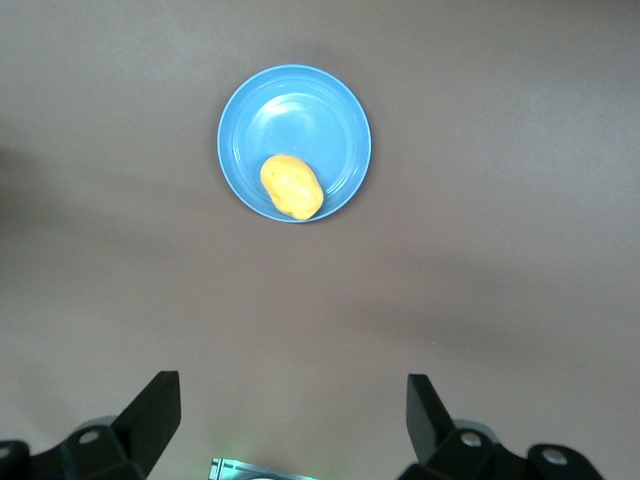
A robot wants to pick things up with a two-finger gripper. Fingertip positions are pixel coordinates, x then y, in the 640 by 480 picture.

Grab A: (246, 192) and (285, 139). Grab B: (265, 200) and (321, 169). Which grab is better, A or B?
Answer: B

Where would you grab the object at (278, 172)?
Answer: [[266, 201], [320, 169]]

